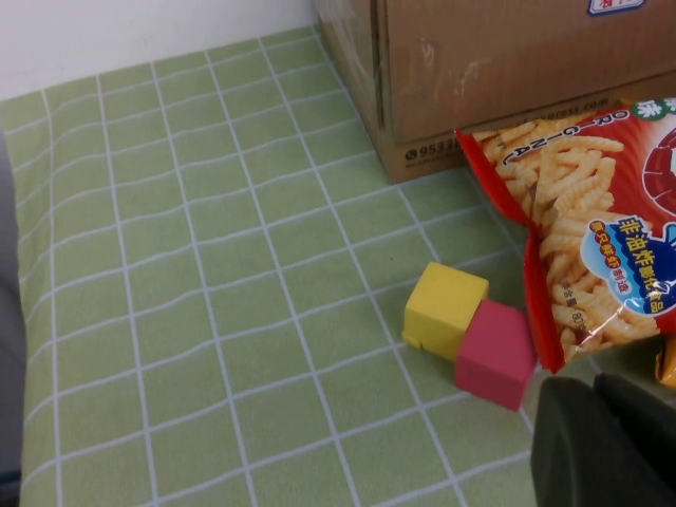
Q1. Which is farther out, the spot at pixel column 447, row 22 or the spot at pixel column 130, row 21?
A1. As for the spot at pixel column 447, row 22 and the spot at pixel column 130, row 21, the farther away is the spot at pixel column 130, row 21.

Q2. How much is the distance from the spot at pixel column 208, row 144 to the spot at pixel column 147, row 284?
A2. As the crow flies, the spot at pixel column 208, row 144 to the spot at pixel column 147, row 284 is 5.4in.

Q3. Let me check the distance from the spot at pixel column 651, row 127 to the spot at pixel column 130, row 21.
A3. The spot at pixel column 651, row 127 and the spot at pixel column 130, row 21 sit about 16.4in from each other.

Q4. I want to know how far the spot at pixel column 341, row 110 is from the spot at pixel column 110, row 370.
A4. The 3D distance between the spot at pixel column 341, row 110 and the spot at pixel column 110, row 370 comes to 10.5in.

